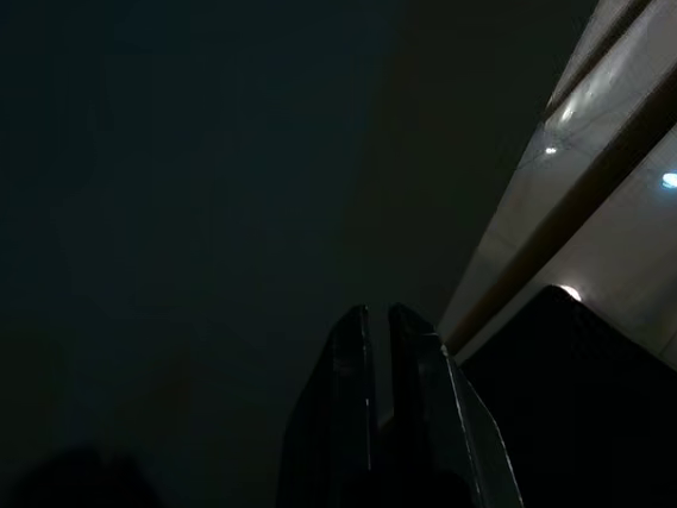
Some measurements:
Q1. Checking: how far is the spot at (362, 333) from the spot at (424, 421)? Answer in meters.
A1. 0.031 meters

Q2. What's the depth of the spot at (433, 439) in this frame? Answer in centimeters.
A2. 7.1 centimeters

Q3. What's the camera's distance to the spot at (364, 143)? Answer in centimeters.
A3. 25.1 centimeters

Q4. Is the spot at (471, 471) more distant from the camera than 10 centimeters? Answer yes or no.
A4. no

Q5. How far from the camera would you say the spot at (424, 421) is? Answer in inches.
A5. 2.9 inches

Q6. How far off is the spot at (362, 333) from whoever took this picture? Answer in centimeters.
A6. 10.1 centimeters

